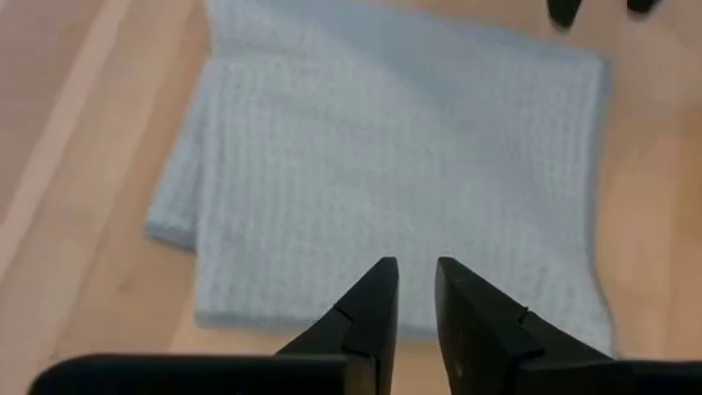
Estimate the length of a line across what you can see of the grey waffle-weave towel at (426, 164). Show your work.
Real size ≈ 22.4 cm
Edge pixels: (177, 147), (595, 176)
Size in pixels = sqrt((595 - 177)^2 + (176 - 147)^2) = 419 px
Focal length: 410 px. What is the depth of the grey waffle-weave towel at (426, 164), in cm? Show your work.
Depth = focal length * real size / size in pixels = 410 * 22.4 / 419 = 21.9 cm
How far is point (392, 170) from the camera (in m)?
0.213
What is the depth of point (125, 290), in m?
0.190
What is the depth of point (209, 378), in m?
0.035
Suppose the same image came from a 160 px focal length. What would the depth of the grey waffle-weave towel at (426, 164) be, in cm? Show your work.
Depth = focal length * real size / size in pixels = 160 * 22.4 / 419 = 8.6 cm
